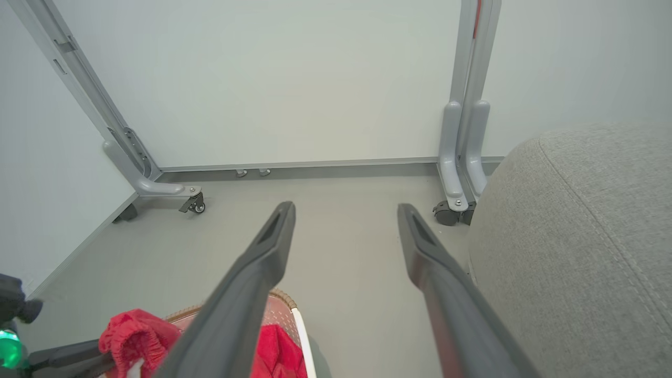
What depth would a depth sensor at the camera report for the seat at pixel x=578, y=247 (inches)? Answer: 8.1
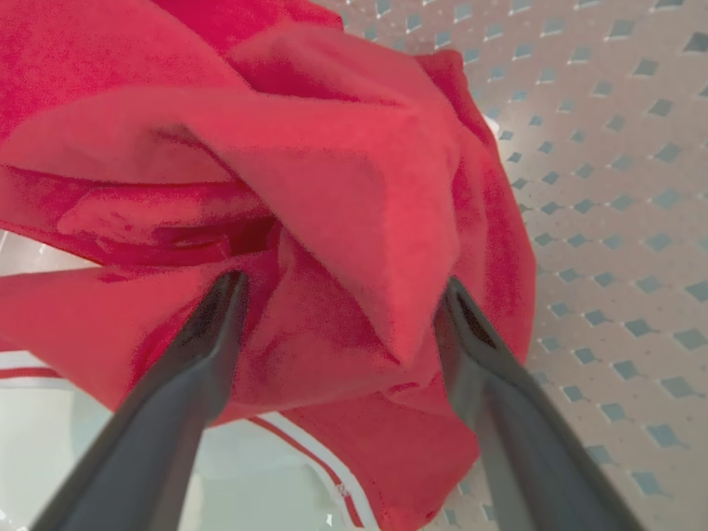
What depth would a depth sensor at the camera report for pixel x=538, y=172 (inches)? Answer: 7.0
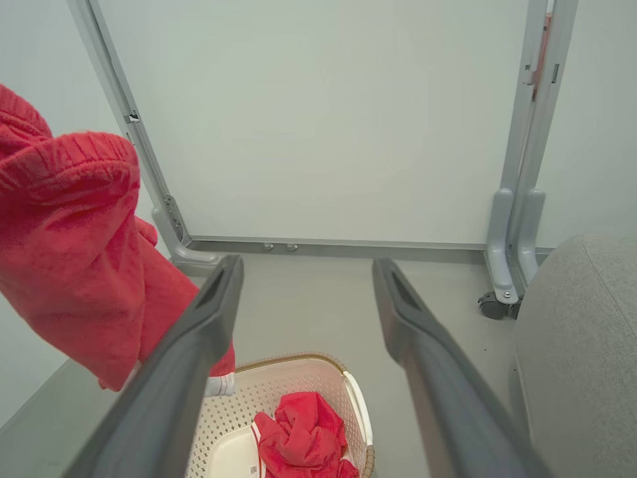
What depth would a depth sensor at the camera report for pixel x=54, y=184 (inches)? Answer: 5.3
